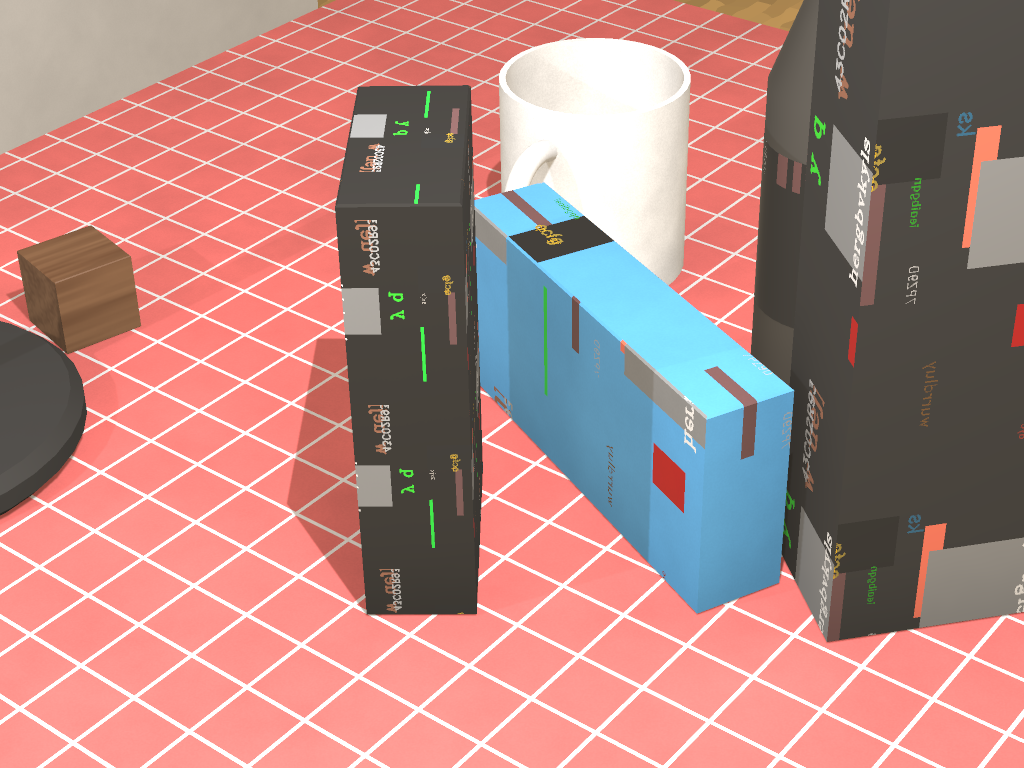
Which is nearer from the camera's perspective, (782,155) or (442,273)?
(442,273)

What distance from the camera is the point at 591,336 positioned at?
0.705 m

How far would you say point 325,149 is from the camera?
3.320 ft

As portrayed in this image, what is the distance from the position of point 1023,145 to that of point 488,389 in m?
0.296

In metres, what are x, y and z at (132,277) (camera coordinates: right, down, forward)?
(-0.170, -0.048, 0.849)

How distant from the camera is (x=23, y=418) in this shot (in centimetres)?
77.2

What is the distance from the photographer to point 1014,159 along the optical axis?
1.902ft

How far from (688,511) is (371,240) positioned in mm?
157

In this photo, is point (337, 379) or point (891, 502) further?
point (337, 379)

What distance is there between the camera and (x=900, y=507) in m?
0.648

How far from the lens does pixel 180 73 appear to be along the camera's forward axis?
1.097 m

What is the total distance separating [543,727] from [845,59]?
0.243 meters

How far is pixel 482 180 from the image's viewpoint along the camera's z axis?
979 millimetres

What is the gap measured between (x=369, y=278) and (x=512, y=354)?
17.1cm

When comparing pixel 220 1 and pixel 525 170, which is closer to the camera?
pixel 525 170

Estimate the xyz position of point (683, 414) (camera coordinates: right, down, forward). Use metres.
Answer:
(0.060, 0.011, 0.656)

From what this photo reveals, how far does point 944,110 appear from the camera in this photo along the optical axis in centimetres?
56.5
